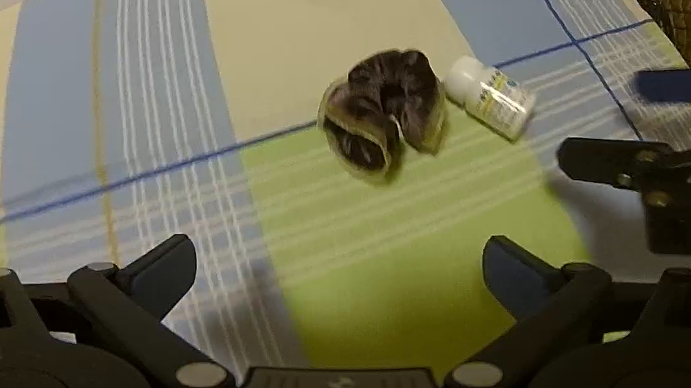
In a photo editor, should I drag the small white bottle at (490, 98) left or right to bring it horizontally closer to the dark scrunchie?
left
To move the small white bottle at (490, 98) away from the middle of the image, do I slide it right or left?
right
